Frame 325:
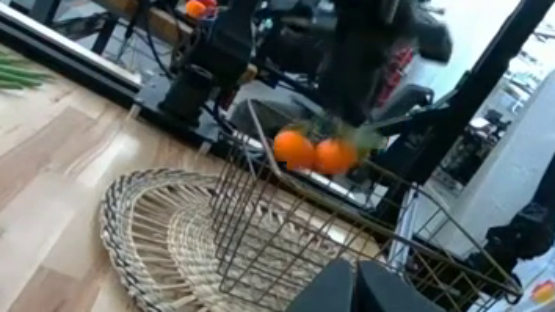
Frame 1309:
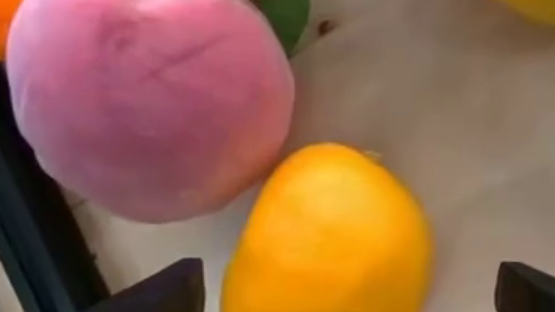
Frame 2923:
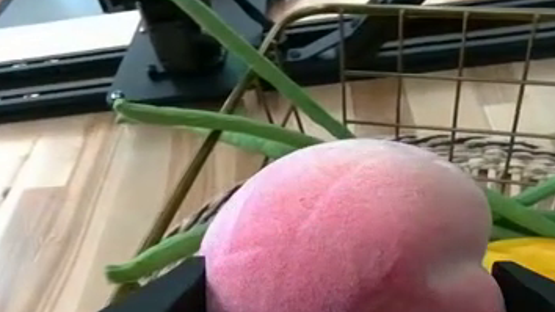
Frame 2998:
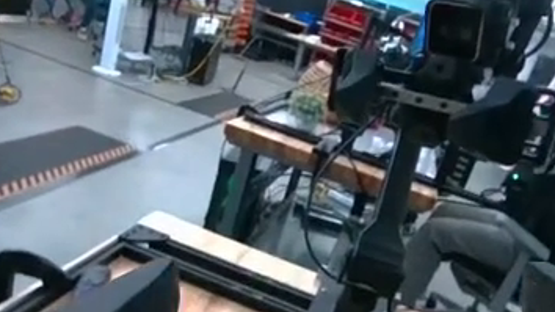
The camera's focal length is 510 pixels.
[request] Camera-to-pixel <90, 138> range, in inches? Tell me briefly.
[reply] 148 inches from the camera.
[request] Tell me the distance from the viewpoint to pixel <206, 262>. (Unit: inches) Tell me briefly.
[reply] Around 32 inches.
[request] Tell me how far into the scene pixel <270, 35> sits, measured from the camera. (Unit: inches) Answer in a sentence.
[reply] It's 225 inches away.
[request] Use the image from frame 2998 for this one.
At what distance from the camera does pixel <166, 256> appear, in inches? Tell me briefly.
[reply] 32 inches, roughly.
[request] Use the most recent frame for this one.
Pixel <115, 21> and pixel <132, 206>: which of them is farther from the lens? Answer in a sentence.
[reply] The farther one is pixel <115, 21>.
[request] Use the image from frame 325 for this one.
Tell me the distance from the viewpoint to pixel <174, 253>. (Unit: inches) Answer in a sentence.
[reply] The camera is 18 inches from pixel <174, 253>.
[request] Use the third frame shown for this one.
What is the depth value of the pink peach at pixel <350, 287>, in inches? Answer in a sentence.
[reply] I'd estimate 3 inches.
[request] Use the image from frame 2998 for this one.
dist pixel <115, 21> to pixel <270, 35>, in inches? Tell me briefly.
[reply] approx 63 inches
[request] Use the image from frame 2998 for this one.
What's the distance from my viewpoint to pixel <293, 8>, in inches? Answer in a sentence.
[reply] I'd say 222 inches.
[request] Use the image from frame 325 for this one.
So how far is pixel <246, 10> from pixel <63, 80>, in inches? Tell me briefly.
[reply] Around 10 inches, point to point.
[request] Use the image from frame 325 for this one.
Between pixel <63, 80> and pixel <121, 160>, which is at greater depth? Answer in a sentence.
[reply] Pixel <63, 80> is further.
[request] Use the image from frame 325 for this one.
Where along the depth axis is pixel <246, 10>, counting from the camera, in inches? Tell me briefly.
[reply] 28 inches, roughly.
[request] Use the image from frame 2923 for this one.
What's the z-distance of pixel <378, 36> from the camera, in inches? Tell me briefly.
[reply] Looks like 16 inches.
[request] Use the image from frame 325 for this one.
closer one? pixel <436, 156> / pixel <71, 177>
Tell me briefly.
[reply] Pixel <71, 177>, by the look of it.
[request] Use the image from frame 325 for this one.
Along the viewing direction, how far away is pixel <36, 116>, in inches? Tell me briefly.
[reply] Roughly 23 inches.
